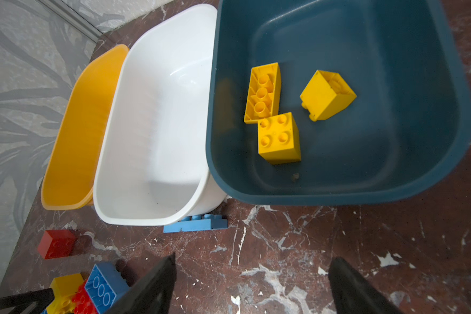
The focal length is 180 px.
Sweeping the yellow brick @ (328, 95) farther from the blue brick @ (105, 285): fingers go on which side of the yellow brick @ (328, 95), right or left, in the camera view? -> left
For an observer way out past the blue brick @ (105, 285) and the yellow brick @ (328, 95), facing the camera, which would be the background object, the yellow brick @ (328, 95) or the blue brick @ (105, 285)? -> the yellow brick
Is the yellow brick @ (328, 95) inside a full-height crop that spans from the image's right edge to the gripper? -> yes
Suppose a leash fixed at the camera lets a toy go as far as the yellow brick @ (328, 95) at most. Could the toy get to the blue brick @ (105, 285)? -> no
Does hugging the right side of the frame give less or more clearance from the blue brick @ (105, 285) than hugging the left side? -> more
